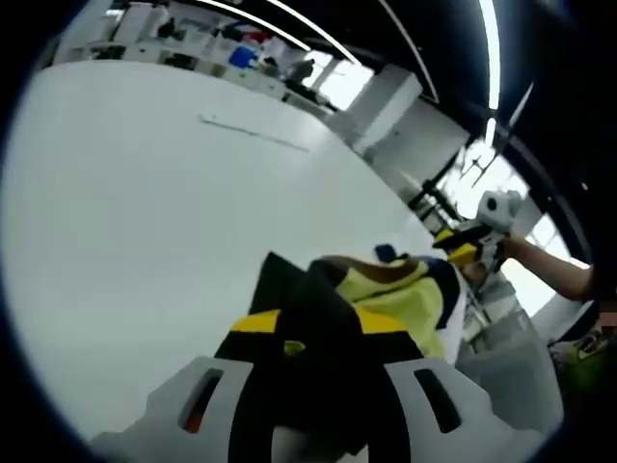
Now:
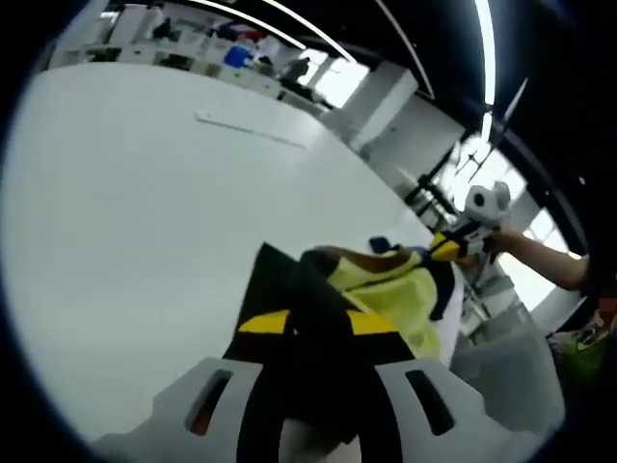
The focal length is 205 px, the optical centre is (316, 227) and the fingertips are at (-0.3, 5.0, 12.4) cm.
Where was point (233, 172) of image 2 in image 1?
[237, 175]
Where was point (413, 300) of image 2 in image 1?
[419, 311]
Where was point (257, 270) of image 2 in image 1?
[264, 279]
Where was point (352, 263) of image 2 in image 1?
[360, 274]
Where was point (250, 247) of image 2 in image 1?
[255, 254]
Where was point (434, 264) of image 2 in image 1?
[440, 273]
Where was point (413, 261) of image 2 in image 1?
[420, 271]
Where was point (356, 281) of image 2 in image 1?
[363, 291]
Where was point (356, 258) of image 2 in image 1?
[363, 268]
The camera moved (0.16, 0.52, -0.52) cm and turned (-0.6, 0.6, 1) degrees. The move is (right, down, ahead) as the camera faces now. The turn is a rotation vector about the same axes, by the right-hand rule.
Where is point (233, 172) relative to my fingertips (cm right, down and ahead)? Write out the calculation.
Match in image 1: (237, 175)
Lens distortion: small
With the camera's turn undone = (237, 175) rotated by (0.6, -0.6, -1) degrees = (233, 174)
Shift in y = 174 - 172 = 2 px, too small to triangulate
Estimated depth ≈ 25.8 cm
Right of the camera ≈ -11.4 cm
Down from the camera ≈ -7.6 cm
Offset = (right, down, depth) - fingertips = (-11.4, -7.6, 25.8) - (-0.3, 5.0, 12.4) = (-11.1, -12.6, 13.4) cm
Would the fingertips close on that exact spot? no
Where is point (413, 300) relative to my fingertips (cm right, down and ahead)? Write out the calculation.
Match in image 1: (419, 311)
Lens distortion: too large to triangulate
Estimated depth ≈ 18.6 cm
Right of the camera ≈ 10.0 cm
Down from the camera ≈ 7.6 cm
Offset = (right, down, depth) - fingertips = (10.0, 7.6, 18.6) - (-0.3, 5.0, 12.4) = (10.3, 2.6, 6.2) cm
Would the fingertips close on that exact spot? no
